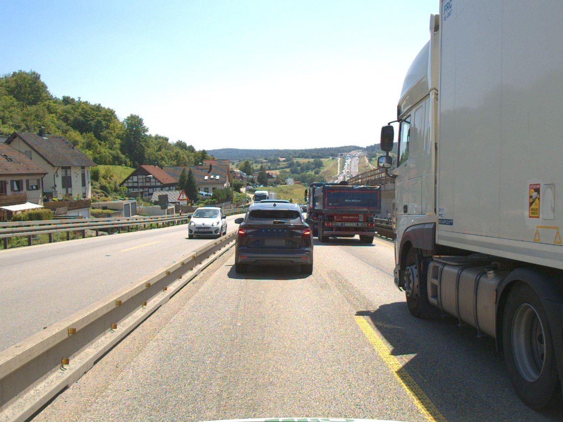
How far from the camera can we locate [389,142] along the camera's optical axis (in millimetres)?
8857

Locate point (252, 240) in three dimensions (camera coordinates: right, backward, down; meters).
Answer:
(-0.64, -12.29, 0.60)

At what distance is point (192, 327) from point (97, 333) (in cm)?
162

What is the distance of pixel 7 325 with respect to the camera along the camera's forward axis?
7.39m

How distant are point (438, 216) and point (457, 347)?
5.08ft

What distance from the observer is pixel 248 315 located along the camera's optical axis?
317 inches

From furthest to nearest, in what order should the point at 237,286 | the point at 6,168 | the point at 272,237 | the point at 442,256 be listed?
the point at 6,168
the point at 272,237
the point at 237,286
the point at 442,256

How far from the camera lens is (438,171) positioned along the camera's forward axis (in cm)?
707

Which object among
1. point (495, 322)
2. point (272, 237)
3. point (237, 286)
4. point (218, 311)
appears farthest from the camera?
point (272, 237)

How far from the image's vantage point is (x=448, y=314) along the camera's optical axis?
7211mm

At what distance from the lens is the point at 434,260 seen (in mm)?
7421

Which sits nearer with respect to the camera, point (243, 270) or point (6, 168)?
point (243, 270)

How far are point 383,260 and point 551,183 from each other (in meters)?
12.9

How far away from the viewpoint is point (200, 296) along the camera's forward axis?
32.0 ft

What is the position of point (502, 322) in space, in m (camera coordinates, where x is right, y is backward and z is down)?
(2.01, -5.18, 0.97)

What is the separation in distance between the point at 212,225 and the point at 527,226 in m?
24.4

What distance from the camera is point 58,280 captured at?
11747 millimetres

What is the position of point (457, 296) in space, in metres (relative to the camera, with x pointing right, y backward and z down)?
(1.97, -6.37, 0.92)

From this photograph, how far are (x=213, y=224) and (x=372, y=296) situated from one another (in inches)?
750

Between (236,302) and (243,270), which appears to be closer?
(236,302)

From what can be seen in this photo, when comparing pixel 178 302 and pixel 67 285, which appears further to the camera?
pixel 67 285

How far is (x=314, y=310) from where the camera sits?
8672 millimetres

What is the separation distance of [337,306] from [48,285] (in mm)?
5885
